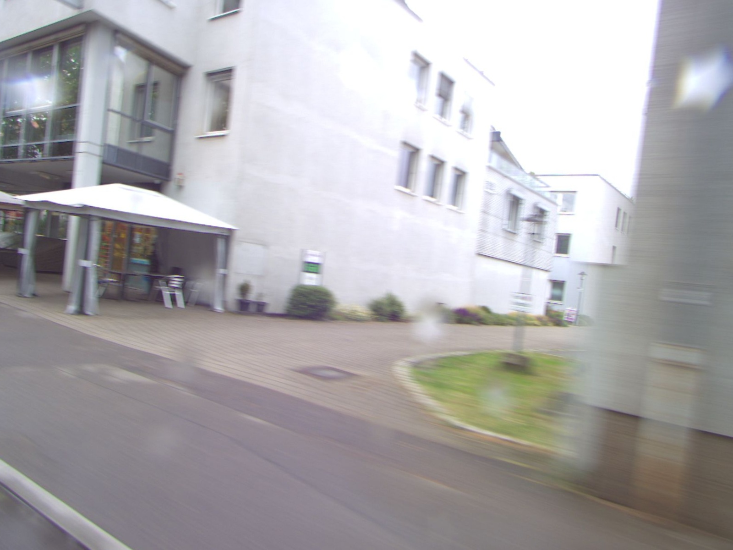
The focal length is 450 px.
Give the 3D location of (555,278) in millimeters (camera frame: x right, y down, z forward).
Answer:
(14785, 270, 36139)

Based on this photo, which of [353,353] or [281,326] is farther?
[281,326]

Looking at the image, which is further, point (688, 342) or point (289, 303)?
point (289, 303)

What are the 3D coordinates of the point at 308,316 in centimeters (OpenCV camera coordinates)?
(-163, 109, 1243)

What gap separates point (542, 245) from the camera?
2816 cm

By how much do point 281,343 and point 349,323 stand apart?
16.4ft

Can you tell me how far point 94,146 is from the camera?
1117cm

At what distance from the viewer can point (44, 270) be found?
1572cm

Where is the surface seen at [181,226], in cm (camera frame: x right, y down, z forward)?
(-432, -110, 1044)

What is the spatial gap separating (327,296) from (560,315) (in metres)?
24.0

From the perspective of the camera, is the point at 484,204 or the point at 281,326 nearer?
the point at 281,326

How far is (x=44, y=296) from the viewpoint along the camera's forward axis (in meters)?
10.3

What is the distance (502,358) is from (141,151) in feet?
35.7

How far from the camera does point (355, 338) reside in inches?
419

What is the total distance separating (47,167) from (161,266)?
469 centimetres

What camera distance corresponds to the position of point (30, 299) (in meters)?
9.60

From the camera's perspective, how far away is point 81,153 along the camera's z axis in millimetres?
11119

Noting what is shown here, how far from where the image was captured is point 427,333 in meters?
14.0

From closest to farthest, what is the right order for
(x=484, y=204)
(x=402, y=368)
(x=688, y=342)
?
(x=688, y=342)
(x=402, y=368)
(x=484, y=204)

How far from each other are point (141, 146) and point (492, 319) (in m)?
15.8

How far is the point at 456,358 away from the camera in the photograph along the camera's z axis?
32.0 feet

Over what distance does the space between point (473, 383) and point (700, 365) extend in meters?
4.17

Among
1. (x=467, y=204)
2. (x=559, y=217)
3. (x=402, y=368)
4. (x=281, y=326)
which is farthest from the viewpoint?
(x=559, y=217)
